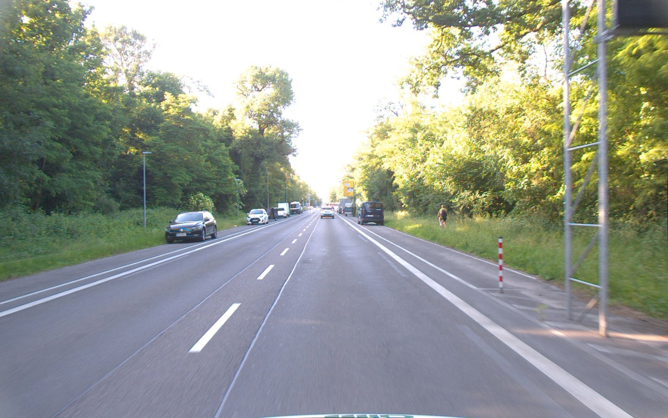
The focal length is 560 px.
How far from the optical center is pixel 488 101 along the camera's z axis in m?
31.8

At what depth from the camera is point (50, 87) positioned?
30.6 meters

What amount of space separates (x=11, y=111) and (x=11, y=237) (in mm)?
9904

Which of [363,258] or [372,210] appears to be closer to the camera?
[363,258]

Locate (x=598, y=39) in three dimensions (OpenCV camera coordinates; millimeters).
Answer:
(3225, -1960, 6982)

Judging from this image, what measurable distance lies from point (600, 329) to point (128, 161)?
5294cm

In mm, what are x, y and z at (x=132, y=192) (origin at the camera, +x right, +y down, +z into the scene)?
(-19369, -1168, 52440)

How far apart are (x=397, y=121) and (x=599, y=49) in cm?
7100

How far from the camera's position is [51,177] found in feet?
103

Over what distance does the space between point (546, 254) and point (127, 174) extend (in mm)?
46466

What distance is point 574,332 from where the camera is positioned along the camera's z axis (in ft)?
23.2

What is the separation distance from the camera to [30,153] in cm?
2579

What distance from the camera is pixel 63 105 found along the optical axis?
31442 millimetres

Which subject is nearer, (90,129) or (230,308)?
(230,308)

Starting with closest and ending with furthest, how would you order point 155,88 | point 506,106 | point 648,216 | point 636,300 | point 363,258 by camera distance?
point 636,300 < point 363,258 < point 648,216 < point 506,106 < point 155,88

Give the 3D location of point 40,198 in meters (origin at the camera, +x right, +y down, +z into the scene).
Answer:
(-18.31, -0.45, 34.46)

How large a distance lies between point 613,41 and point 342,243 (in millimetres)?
17397

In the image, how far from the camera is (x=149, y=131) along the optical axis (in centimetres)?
5634

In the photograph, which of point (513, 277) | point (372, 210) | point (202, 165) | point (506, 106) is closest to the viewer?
point (513, 277)

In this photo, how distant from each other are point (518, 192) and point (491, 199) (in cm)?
763

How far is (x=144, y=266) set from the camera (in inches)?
615

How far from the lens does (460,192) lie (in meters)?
41.5

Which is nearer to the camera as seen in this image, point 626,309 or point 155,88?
point 626,309
